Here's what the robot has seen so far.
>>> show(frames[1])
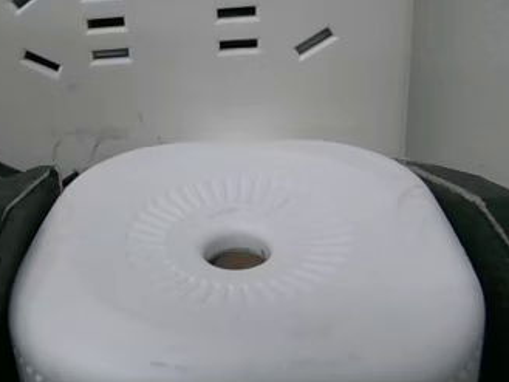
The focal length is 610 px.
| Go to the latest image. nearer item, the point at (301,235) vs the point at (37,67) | the point at (301,235) |
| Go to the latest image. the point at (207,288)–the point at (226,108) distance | 4.3 cm |
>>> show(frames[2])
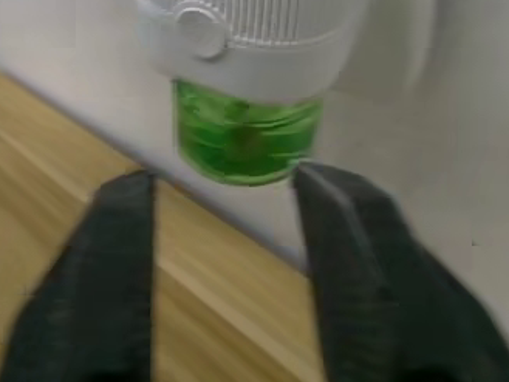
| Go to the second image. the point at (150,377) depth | 6.7 cm |
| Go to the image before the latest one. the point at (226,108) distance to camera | 10.7 cm |
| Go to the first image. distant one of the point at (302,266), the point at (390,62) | the point at (390,62) |
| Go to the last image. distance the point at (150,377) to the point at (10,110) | 53.5 cm |
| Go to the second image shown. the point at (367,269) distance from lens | 7.4 cm |
